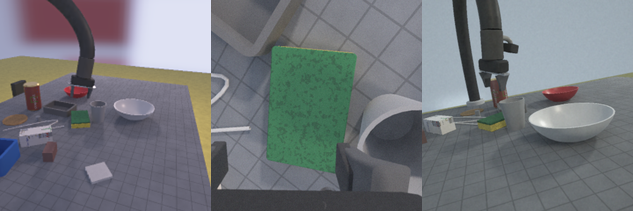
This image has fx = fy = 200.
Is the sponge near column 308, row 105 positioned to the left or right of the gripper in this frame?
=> right
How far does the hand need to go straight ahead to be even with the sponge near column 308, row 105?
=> about 80 mm
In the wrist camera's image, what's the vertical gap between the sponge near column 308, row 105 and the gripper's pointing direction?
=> up by 6 mm
